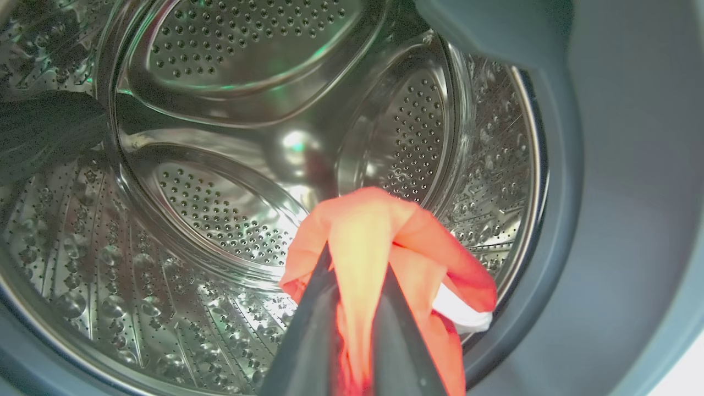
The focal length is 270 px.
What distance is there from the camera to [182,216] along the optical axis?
34.5 cm

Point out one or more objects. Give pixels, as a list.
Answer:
- grey ring (556, 220)
- red garment (374, 225)
- steel drum (220, 220)
